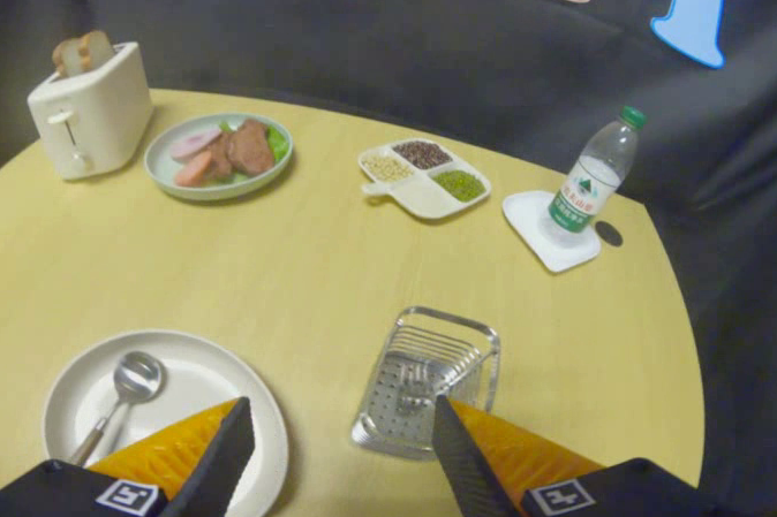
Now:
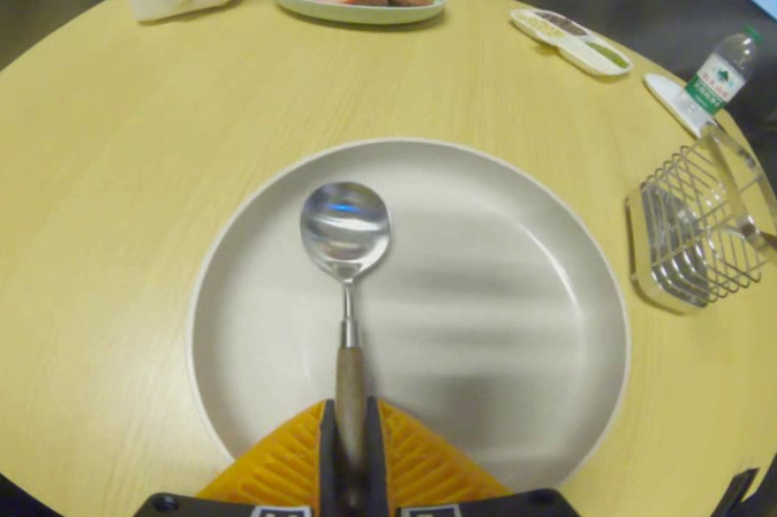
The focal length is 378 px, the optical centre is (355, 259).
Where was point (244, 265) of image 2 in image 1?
[76, 403]
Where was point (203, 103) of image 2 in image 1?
[81, 281]
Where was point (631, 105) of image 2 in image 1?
[462, 247]
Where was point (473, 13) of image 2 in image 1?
[326, 159]
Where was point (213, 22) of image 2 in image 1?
[109, 188]
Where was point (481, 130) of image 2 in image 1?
[253, 309]
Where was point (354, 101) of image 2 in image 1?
[168, 287]
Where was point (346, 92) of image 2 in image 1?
[166, 278]
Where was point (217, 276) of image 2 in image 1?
[61, 407]
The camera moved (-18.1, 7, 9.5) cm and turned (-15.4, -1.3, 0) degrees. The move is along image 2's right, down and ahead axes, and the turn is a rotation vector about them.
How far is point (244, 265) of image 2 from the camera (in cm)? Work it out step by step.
In image 1: (76, 403)
Lens distortion: too large to triangulate
Depth by eye ≈ 17.4 cm
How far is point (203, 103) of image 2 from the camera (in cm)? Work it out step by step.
In image 1: (81, 281)
Lens distortion: too large to triangulate
Depth by eye ≈ 24.4 cm
